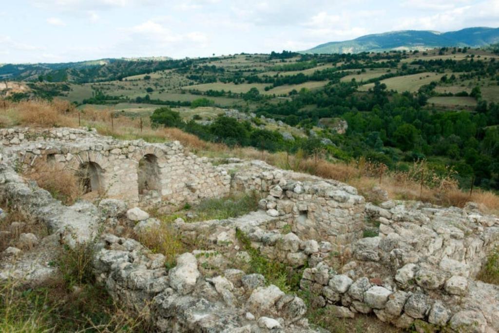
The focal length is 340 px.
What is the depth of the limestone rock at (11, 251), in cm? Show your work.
Edges: (2, 252), (21, 250)
Physical span ≈ 23.2 cm
Span in pixels = √((21 - 2)² + (252 - 250)²) = 19 px
Depth = focal length · physical span / span in pixels = 340 · 23.2 / 19 = 415.2 cm
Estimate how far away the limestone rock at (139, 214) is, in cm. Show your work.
Edges: (126, 217), (148, 213)
Physical span ≈ 36.1 cm
Span in pixels = √((148 - 126)² + (217 - 213)²) = 22 px
Depth = focal length · physical span / span in pixels = 340 · 36.1 / 22 = 557.9 cm
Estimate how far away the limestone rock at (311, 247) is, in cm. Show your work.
Edges: (304, 247), (319, 247)
Physical span ≈ 20.4 cm
Span in pixels = 319 - 304 = 15 px
Depth = focal length · physical span / span in pixels = 340 · 20.4 / 15 = 462.4 cm
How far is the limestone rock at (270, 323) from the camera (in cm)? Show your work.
Edges: (257, 321), (280, 326)
Physical span ≈ 20.9 cm
Span in pixels = √((280 - 257)² + (326 - 321)²) = 24 px
Depth = focal length · physical span / span in pixels = 340 · 20.9 / 24 = 296.1 cm
